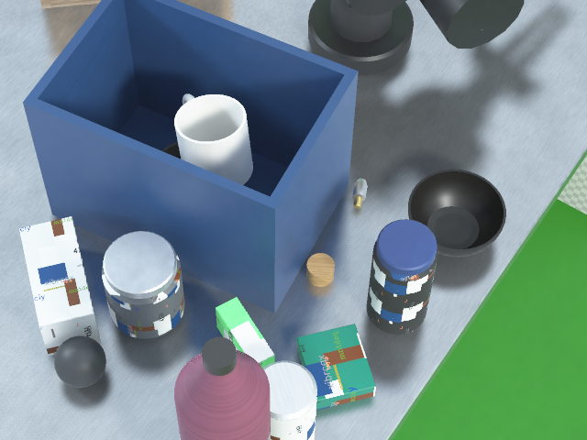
camera to the bottle at pixel column 223, row 395 longer than camera to the box at pixel column 59, row 282? -> No
From where this photo was taken, how far away is the jar at pixel column 402, row 276? Report lengths in m. -> ~1.39 m
What distance is the ball at pixel column 80, row 361 from the camera at? Report lengths in m. -> ~1.42 m
